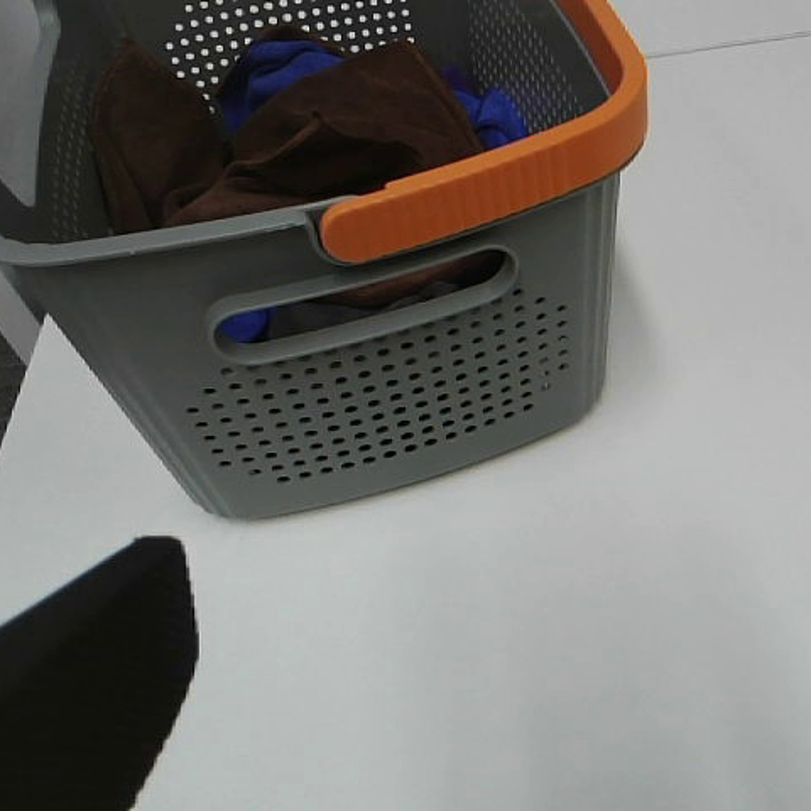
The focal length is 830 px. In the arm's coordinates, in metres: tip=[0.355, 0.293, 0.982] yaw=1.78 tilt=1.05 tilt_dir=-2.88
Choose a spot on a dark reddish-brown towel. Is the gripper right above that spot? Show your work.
Dark reddish-brown towel: at (333, 127)
Where the gripper would land: below the image
Error right in the image ≈ -0.109 m
Error up in the image ≈ 0.339 m
Image right, in the arm's axes = (cos(yaw), sin(yaw)) = (cos(1.78), sin(1.78)) = (-0.208, 0.978)
Image up, in the arm's axes = (-sin(yaw), cos(yaw)) = (-0.978, -0.208)
Move = error right * image right + error up * image up = -0.109 * (-0.208, 0.978) + 0.339 * (-0.978, -0.208) = (-0.309, -0.177) m
New position = tip + move = (0.355, 0.293) + (-0.309, -0.177) = (0.046, 0.116) m
Distance to move = sqrt((-0.309)^2 + (-0.177)^2) = 0.356 m
Lined up (within 0.02 m)? 0.356 >= 0.02, so no
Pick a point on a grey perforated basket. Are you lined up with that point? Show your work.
Grey perforated basket: at (386, 387)
Where the gripper would land: below the image
Error right in the image ≈ -0.068 m
Error up in the image ≈ 0.174 m
Image right, in the arm's axes = (cos(yaw), sin(yaw)) = (cos(1.78), sin(1.78)) = (-0.208, 0.978)
Image up, in the arm's axes = (-sin(yaw), cos(yaw)) = (-0.978, -0.208)
Move = error right * image right + error up * image up = -0.068 * (-0.208, 0.978) + 0.174 * (-0.978, -0.208) = (-0.156, -0.103) m
New position = tip + move = (0.355, 0.293) + (-0.156, -0.103) = (0.199, 0.190) m
Distance to move = sqrt((-0.156)^2 + (-0.103)^2) = 0.187 m
Lined up (within 0.02 m)? 0.187 >= 0.02, so no
